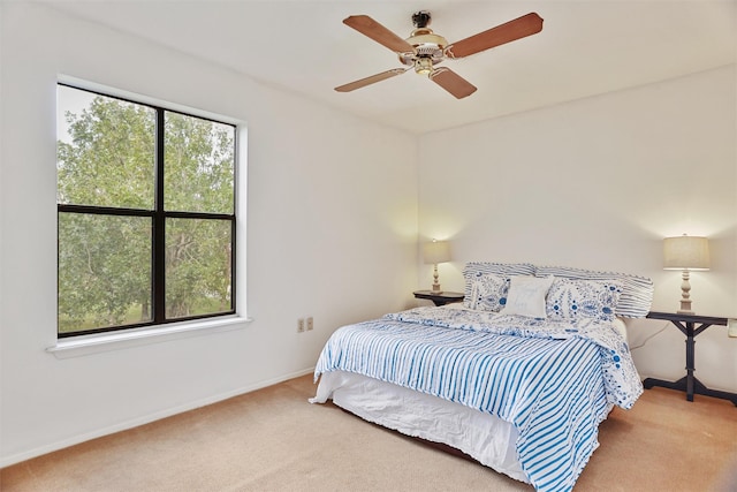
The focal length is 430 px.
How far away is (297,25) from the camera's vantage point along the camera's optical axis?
8.57ft

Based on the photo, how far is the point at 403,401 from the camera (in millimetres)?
2633

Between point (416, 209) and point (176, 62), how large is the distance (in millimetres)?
3028

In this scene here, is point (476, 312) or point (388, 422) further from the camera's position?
point (476, 312)

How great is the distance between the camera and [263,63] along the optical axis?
3.17m

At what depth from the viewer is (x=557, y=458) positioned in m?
1.95

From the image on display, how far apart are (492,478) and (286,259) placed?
7.54 ft

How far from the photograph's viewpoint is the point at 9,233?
7.59 feet

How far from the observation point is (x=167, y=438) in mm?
2607

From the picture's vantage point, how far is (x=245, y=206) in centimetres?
342

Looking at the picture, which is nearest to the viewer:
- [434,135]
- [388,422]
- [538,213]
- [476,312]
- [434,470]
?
[434,470]

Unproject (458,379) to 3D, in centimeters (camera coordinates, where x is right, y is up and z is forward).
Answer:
(48, -71, 231)

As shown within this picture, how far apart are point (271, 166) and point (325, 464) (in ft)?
7.59

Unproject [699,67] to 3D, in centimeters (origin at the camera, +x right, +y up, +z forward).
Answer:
(251, 135, 328)

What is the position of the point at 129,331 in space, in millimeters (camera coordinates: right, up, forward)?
(-1586, -566, 2871)

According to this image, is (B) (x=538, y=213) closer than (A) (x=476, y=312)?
No

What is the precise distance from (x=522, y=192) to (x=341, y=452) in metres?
3.08

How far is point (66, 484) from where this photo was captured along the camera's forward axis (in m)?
2.11

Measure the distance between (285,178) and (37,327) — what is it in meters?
2.01

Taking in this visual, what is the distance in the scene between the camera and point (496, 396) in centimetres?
214

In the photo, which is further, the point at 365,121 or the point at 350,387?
the point at 365,121

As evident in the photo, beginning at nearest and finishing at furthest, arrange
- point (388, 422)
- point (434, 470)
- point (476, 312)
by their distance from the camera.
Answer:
point (434, 470), point (388, 422), point (476, 312)

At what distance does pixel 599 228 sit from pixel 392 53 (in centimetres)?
242
